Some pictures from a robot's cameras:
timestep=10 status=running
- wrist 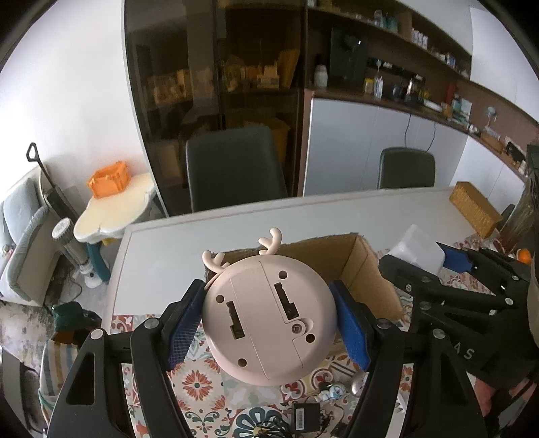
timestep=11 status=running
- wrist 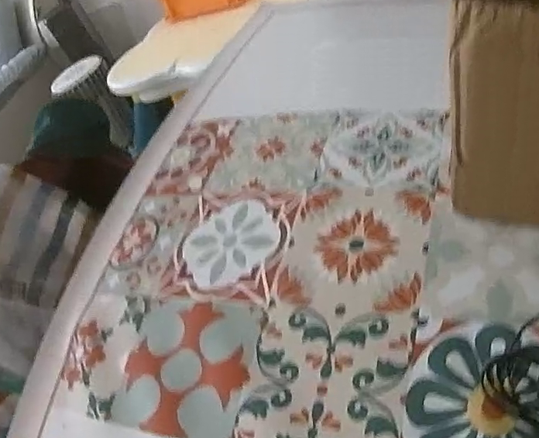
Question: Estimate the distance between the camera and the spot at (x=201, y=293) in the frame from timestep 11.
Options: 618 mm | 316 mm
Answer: 316 mm

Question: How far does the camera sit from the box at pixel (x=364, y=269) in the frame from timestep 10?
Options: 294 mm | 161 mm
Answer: 294 mm

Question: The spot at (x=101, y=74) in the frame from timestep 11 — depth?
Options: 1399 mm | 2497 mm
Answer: 1399 mm

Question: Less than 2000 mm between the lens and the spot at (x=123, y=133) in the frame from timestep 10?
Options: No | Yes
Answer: Yes

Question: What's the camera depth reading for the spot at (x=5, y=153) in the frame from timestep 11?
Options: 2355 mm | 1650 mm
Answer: 1650 mm

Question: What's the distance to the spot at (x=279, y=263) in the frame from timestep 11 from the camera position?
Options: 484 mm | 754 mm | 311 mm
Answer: 311 mm

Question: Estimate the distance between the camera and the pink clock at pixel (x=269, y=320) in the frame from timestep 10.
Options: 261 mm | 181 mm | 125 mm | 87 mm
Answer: 87 mm

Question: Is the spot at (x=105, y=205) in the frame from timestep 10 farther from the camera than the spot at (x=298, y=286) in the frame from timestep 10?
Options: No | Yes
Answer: Yes

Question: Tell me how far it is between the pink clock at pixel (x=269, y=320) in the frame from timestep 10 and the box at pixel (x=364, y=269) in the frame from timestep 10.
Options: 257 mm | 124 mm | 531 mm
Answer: 257 mm

